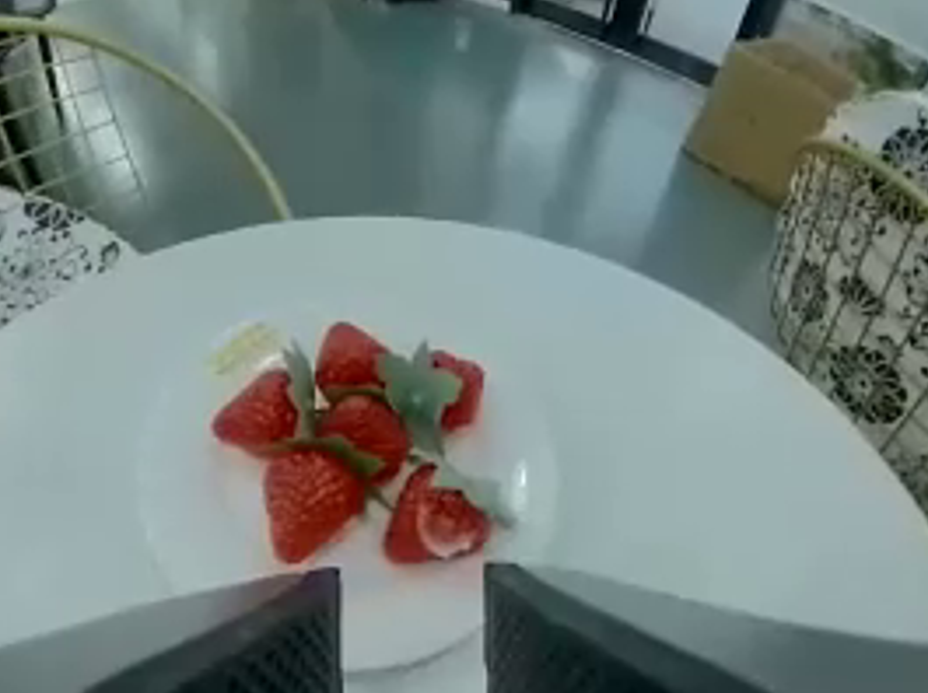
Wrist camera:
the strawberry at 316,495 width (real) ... 0.030m
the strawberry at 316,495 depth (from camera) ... 0.156m
